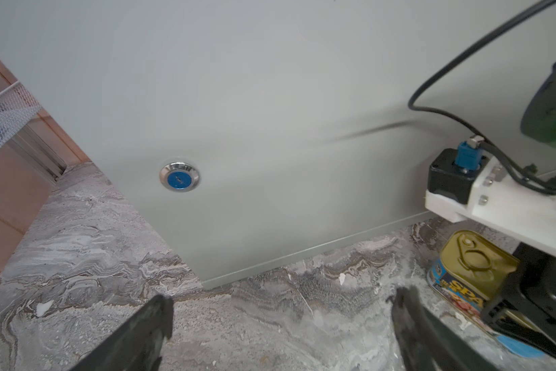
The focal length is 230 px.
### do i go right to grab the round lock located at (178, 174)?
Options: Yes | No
No

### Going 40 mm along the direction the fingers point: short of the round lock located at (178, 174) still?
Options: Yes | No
Yes

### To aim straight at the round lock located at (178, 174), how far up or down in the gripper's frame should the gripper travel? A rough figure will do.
up by 16 mm

